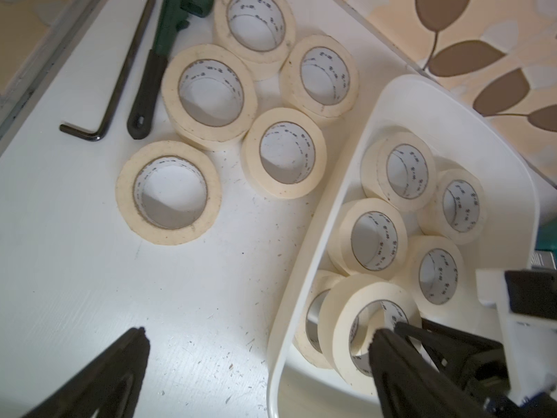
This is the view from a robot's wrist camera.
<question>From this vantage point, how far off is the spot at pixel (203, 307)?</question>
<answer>Approx. 29.8 centimetres.</answer>
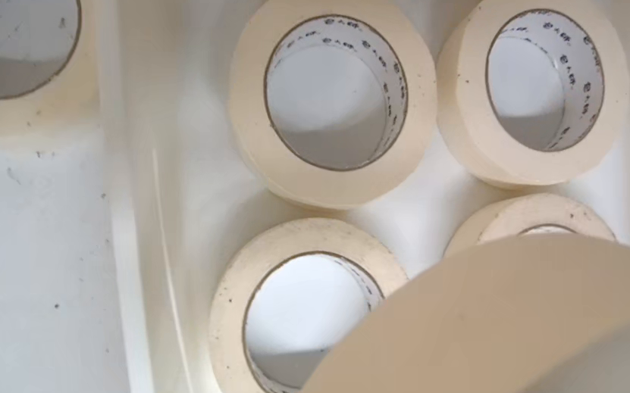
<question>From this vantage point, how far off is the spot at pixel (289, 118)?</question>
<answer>Approx. 31.0 centimetres.</answer>
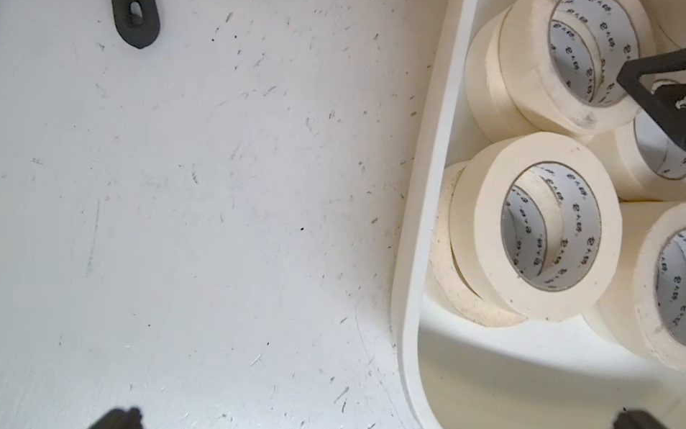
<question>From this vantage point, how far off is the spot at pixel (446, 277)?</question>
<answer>Approx. 33.0 centimetres.</answer>
